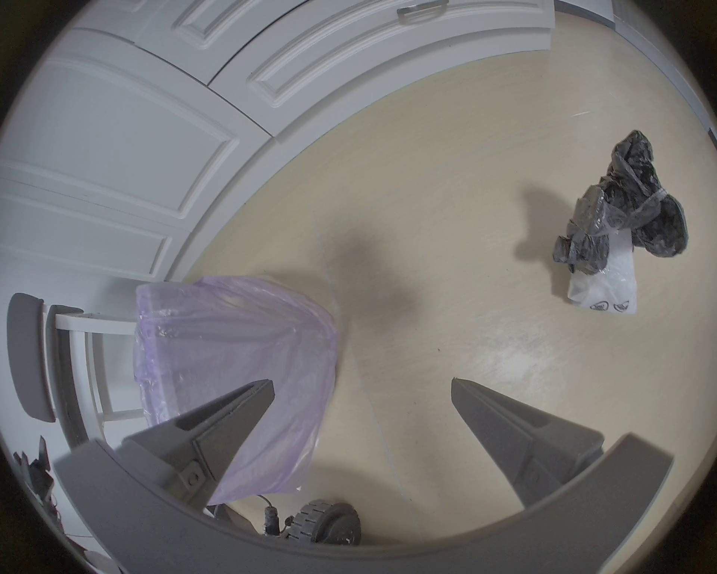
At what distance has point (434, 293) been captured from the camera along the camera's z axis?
0.248 metres

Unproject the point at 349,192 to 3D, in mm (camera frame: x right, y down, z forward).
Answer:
(-16, -172, 330)

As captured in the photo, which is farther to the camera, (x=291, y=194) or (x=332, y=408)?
(x=291, y=194)

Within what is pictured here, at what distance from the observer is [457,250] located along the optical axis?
240 mm

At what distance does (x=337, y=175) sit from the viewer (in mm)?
348

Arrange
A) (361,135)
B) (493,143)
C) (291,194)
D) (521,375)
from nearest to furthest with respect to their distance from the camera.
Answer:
1. (521,375)
2. (493,143)
3. (361,135)
4. (291,194)

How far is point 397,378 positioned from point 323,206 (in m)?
0.324

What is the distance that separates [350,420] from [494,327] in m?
0.255

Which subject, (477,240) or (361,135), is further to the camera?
(361,135)

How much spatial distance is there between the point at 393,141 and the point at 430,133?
68 mm

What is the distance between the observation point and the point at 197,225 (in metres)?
0.482

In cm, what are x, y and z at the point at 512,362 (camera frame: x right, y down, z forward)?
(18.8, 9.2, 18.9)

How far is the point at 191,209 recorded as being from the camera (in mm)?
412

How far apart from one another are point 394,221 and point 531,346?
0.254 metres

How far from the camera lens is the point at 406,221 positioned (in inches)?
10.88

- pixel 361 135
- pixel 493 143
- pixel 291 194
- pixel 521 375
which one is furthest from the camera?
pixel 291 194

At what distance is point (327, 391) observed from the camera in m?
0.294

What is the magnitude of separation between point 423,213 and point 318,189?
0.730 ft

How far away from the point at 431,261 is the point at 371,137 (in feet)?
0.921

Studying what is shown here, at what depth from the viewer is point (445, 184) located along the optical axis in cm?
25.4

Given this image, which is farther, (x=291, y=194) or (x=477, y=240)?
(x=291, y=194)

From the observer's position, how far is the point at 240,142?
318 mm

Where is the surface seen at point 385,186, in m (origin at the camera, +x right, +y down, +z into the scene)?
(0.045, -0.168, 0.298)
